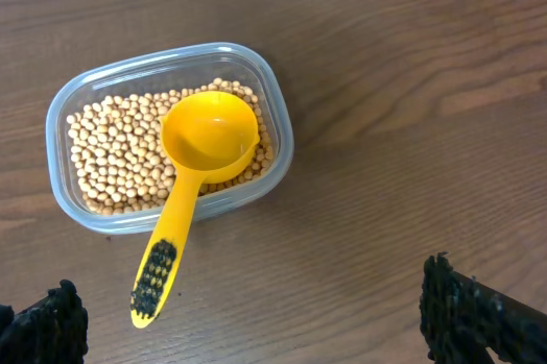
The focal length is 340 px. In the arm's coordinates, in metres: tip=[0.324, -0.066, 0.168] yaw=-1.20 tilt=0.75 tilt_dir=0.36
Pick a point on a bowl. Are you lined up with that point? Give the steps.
Bowl: at (185, 67)
Where the gripper would land if it went straight down: (240, 302)
Error right in the picture: about -0.042 m
Error up in the picture: about 0.163 m
Picture right, in the arm's axes = (cos(yaw), sin(yaw)) = (cos(-1.20), sin(-1.20)) = (0.362, -0.932)
Picture up, in the arm's axes = (-sin(yaw), cos(yaw)) = (0.932, 0.362)
Move = error right * picture right + error up * picture up = -0.042 * (0.362, -0.932) + 0.163 * (0.932, 0.362) = (0.137, 0.098) m
Target = tip + move = (0.324, -0.066) + (0.137, 0.098) = (0.461, 0.032) m
Length of the move = sqrt(0.137^2 + 0.098^2) = 0.168 m
Lined up (within 0.02 m)? 0.168 >= 0.02, so no
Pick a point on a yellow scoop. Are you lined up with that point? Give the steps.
Yellow scoop: at (210, 139)
Where the gripper would land if it went straight down: (240, 302)
Error right in the picture: about -0.023 m
Error up in the picture: about 0.113 m
Picture right, in the arm's axes = (cos(yaw), sin(yaw)) = (cos(-1.20), sin(-1.20)) = (0.362, -0.932)
Picture up, in the arm's axes = (-sin(yaw), cos(yaw)) = (0.932, 0.362)
Move = error right * picture right + error up * picture up = -0.023 * (0.362, -0.932) + 0.113 * (0.932, 0.362) = (0.097, 0.062) m
Target = tip + move = (0.324, -0.066) + (0.097, 0.062) = (0.421, -0.004) m
Length of the move = sqrt(0.097^2 + 0.062^2) = 0.115 m
Lined up (within 0.02 m)? 0.115 >= 0.02, so no
